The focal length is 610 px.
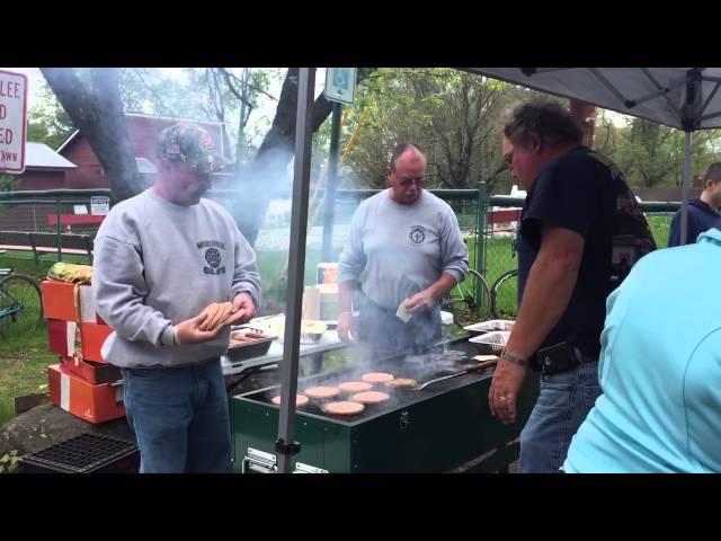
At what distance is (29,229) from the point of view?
440 inches

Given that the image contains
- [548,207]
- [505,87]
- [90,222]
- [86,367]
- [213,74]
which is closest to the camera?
[548,207]

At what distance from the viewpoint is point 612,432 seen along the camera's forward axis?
1112 mm

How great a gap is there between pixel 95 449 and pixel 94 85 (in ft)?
13.2

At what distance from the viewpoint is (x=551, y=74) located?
3.79 metres

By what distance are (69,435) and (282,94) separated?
15.2 feet

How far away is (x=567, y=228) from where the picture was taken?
2.16 meters

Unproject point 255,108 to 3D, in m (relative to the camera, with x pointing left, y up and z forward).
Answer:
(1.43, 2.19, 8.23)

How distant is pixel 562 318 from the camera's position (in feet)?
7.46

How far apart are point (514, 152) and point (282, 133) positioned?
5122 mm

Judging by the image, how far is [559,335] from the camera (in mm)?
2270

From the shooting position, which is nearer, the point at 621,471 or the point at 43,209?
the point at 621,471

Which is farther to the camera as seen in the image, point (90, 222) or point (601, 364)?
point (90, 222)

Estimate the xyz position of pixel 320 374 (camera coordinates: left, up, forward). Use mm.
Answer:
(233, -607, 3537)

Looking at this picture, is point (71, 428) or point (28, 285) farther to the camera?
point (28, 285)

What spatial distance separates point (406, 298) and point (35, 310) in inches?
249

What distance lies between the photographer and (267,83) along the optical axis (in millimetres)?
8312

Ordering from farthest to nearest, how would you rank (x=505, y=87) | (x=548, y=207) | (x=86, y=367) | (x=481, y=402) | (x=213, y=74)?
(x=505, y=87) > (x=213, y=74) > (x=86, y=367) > (x=481, y=402) > (x=548, y=207)

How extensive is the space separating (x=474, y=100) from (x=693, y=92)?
17109 mm

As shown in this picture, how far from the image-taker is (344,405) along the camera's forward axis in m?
2.86

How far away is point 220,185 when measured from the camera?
7.12m

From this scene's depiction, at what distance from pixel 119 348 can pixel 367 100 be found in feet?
25.7

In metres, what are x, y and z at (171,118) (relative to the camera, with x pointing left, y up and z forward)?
(2.14, 1.72, 6.89)
